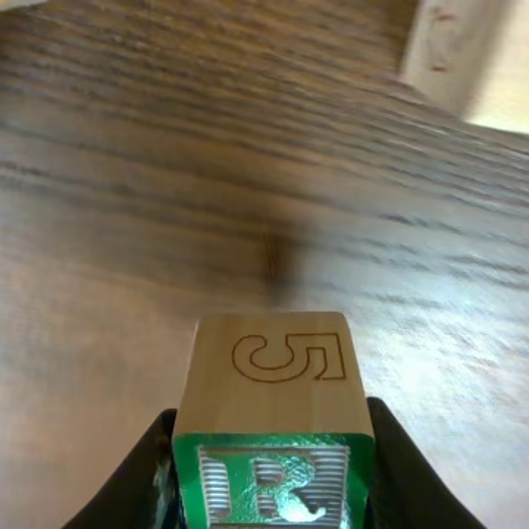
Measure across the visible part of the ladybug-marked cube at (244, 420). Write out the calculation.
Real size ≈ 3.0 cm
Edge pixels: (177, 420), (369, 420)
Size in the image = 369 − 177 = 192 px
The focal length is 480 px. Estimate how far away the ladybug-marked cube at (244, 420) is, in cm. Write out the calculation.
Distance from the camera = focal length × real size / size in the image = 480 × 3.0 / 192 = 7.5 cm
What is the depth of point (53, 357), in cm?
12.2
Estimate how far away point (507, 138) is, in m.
0.097
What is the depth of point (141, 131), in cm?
9.3
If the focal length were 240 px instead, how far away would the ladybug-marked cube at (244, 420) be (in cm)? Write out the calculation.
Distance from the camera = focal length × real size / size in the image = 240 × 3.0 / 192 = 3.8 cm
